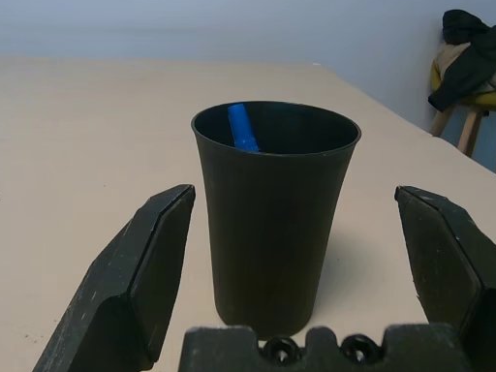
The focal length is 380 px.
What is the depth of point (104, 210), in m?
0.324
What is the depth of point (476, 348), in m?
0.081
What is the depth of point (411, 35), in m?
1.495
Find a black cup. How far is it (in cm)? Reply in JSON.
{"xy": [272, 199], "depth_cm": 16.1}
